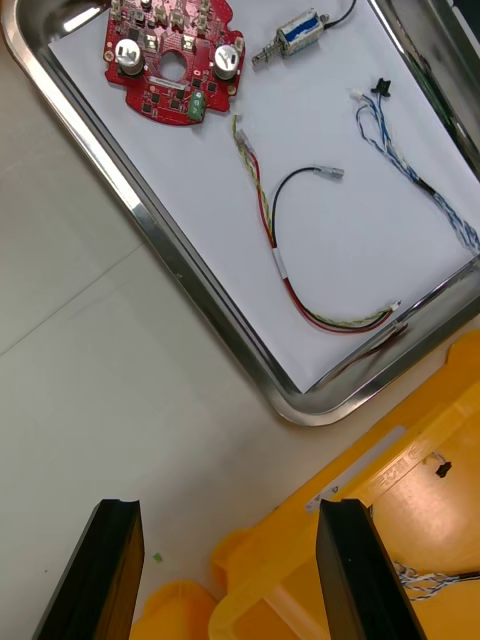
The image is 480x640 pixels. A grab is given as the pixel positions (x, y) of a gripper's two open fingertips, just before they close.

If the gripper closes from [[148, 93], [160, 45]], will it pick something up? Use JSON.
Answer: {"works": false, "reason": "slips"}

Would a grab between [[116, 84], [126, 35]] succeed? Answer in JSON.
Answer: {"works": true}

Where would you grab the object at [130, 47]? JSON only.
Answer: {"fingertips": [[102, 67], [162, 58]]}

